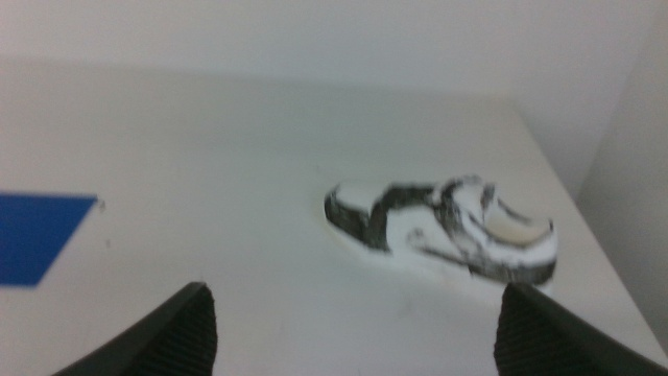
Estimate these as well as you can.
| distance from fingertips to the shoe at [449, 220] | 18.5 centimeters. |
